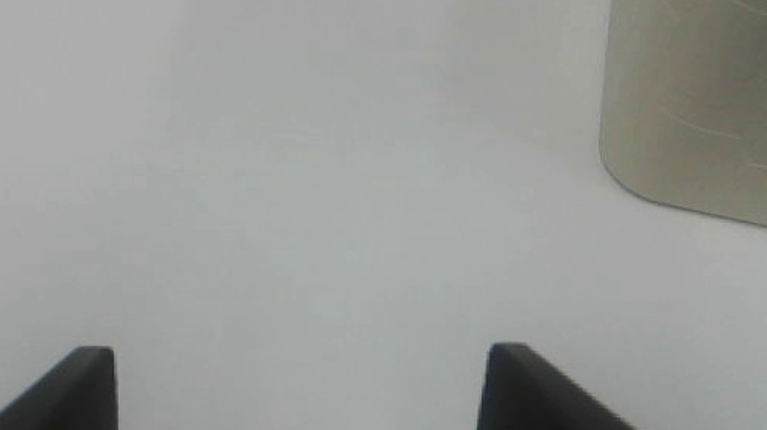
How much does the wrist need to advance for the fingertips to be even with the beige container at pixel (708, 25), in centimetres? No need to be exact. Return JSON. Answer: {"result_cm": 19}
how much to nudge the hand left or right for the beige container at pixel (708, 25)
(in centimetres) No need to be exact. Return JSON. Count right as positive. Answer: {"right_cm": 16}
